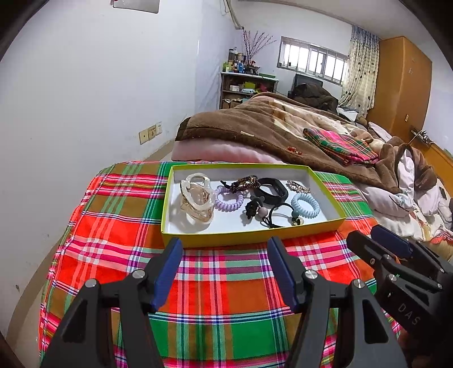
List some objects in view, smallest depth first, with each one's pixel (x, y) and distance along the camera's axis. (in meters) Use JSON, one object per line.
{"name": "black fitness band", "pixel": [267, 220], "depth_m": 0.254}
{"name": "purple coil hair tie", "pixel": [220, 205], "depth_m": 0.266}
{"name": "light blue coil hair tie", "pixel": [298, 211], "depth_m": 0.273}
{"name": "black fitness band", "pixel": [282, 193], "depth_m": 0.288}
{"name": "brown beaded bracelet", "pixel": [243, 184], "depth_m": 0.293}
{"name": "folded plaid cloth", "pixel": [346, 149], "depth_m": 0.548}
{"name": "brown blanket", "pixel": [273, 124], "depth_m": 0.629}

